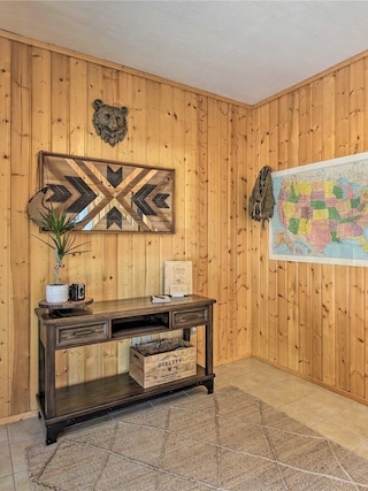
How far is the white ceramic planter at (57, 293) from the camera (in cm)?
241.6
